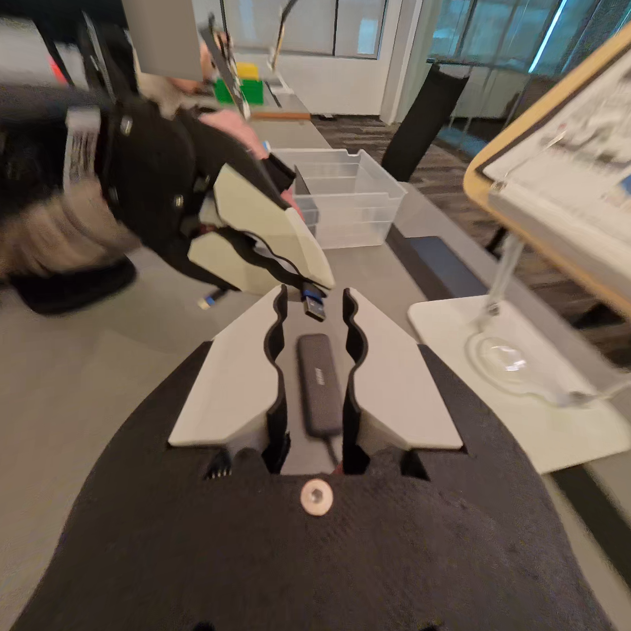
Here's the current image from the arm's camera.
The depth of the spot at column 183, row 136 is 5.4 inches.
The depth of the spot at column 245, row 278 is 6.8 inches.
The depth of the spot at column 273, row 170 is 6.7 inches.
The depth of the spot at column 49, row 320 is 12.8 inches.
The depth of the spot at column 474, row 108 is 170.3 inches.
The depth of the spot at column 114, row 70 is 53.5 inches.
